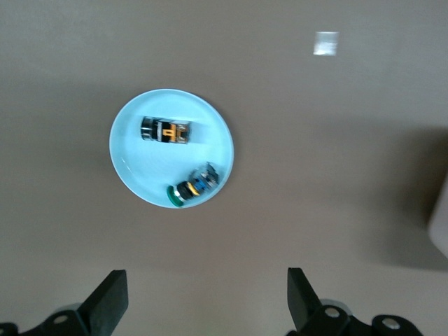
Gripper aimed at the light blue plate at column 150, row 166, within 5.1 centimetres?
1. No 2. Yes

1

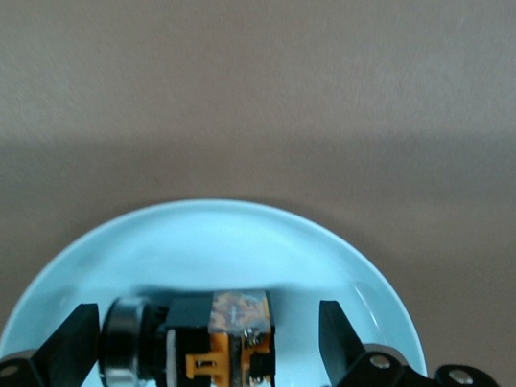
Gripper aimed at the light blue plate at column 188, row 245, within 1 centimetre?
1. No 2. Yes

1

